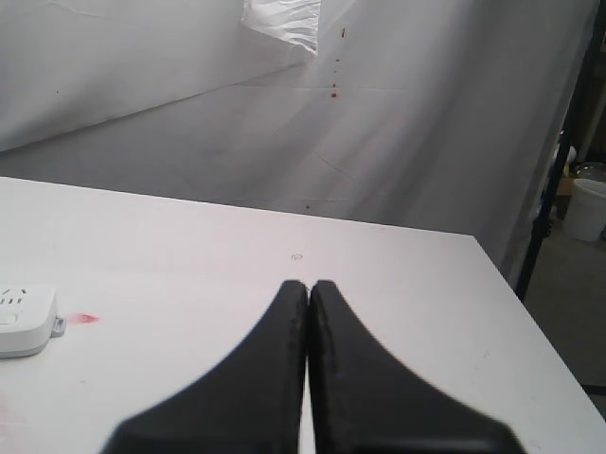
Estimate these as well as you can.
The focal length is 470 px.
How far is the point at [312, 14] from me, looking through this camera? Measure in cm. about 87.9 cm
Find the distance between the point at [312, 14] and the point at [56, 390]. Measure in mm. about 752 mm
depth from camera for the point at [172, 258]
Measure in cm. about 55.3 cm
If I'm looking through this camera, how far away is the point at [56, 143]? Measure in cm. about 98.9 cm
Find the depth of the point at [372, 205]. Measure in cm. about 107.2 cm
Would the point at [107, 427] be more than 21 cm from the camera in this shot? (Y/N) Y
